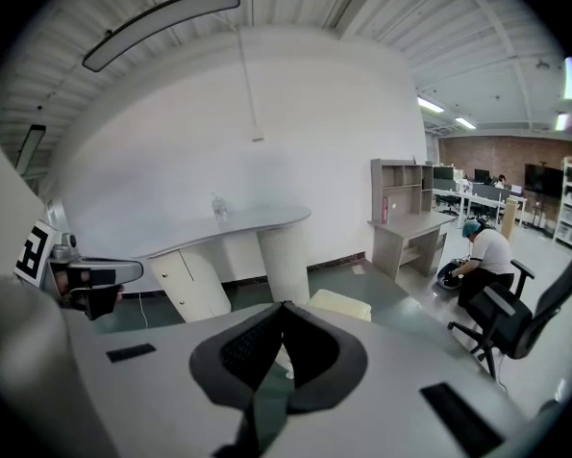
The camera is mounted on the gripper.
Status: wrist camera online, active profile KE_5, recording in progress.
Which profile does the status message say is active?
The active profile is KE_5.

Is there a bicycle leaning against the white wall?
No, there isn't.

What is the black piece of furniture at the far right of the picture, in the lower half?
An office chair.

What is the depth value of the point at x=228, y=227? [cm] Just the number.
73.1

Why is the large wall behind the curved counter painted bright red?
That wall isn't red; it is white.

